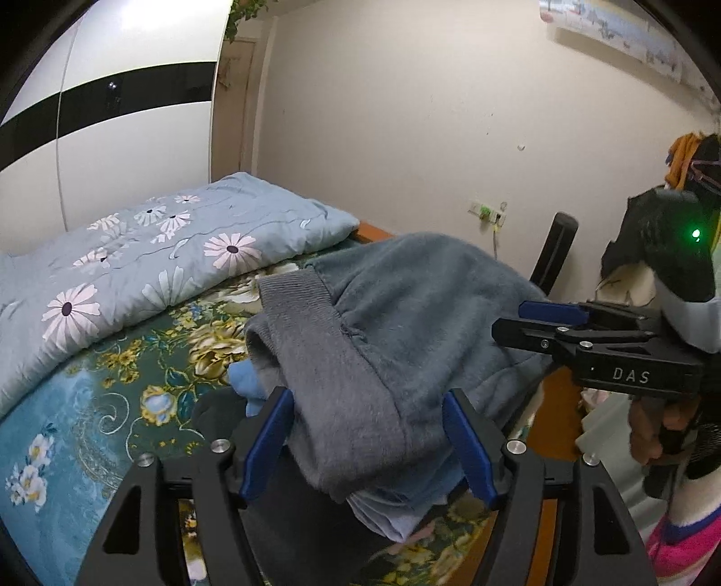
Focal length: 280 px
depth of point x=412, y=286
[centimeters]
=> 18.6 centimeters
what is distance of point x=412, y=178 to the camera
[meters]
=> 1.792 meters
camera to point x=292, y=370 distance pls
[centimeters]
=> 12.8 centimeters
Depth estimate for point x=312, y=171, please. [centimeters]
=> 238.4 centimeters
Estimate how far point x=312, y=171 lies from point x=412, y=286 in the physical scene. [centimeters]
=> 265.2 centimeters
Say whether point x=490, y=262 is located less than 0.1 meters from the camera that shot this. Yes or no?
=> no
